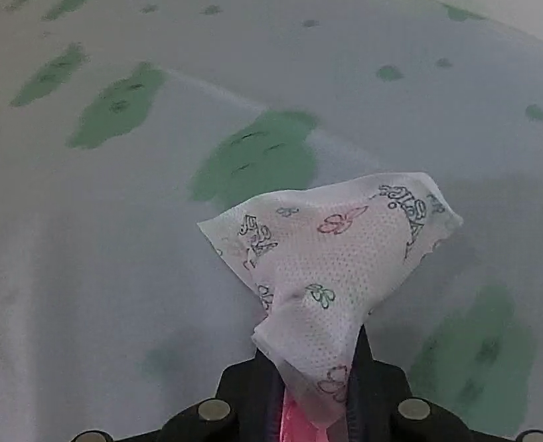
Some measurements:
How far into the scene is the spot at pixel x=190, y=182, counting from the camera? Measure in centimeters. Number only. 17.2
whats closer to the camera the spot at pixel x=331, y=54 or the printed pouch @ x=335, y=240 printed pouch @ x=335, y=240
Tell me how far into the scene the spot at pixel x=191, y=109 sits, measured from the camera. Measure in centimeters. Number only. 19.7
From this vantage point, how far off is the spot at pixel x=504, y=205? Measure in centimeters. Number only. 14.1
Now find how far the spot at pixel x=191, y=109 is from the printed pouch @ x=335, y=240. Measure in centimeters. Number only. 11.2
